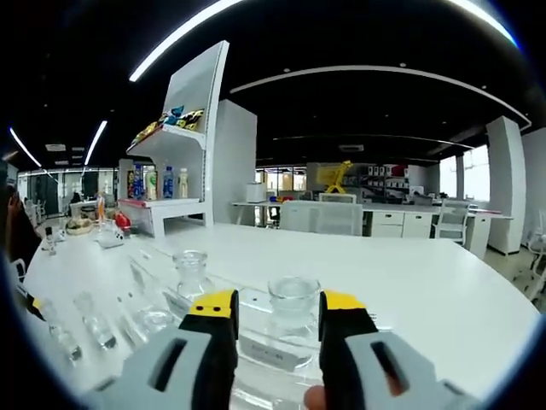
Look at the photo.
how much farther is the spot at pixel (165, 158) compared to the spot at pixel (323, 273) -> 618 millimeters
How far into the scene is the spot at pixel (393, 319), counting from the camera? -> 229 millimeters
Estimate the depth separation of the spot at pixel (188, 184) relative to the spot at pixel (158, 225). -> 286 millimeters
Of the spot at pixel (236, 259) and the spot at pixel (171, 161), which sits deeper in the scene? -> The spot at pixel (171, 161)
distance the spot at pixel (165, 158) and the spot at pixel (393, 319) -> 1432 millimeters
